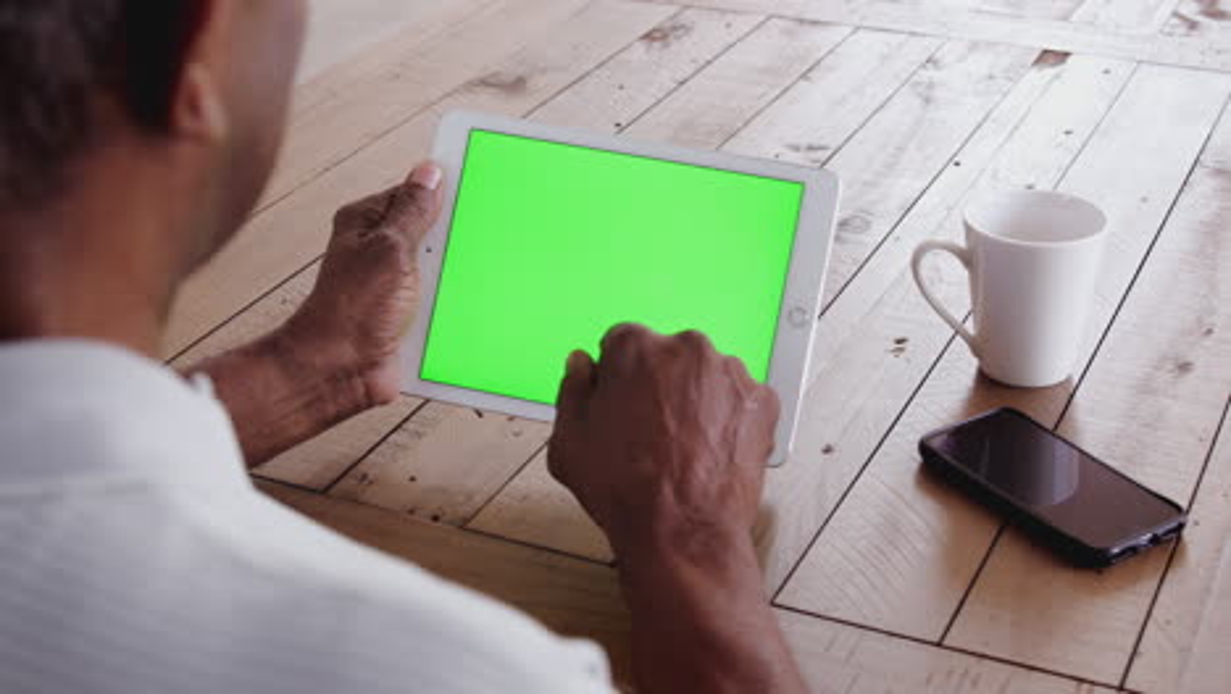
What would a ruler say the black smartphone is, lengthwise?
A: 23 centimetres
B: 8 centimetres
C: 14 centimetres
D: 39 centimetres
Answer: C: 14 centimetres
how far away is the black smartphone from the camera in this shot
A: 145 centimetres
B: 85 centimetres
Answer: A: 145 centimetres
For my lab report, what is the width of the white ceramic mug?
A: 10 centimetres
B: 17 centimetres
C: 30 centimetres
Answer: A: 10 centimetres
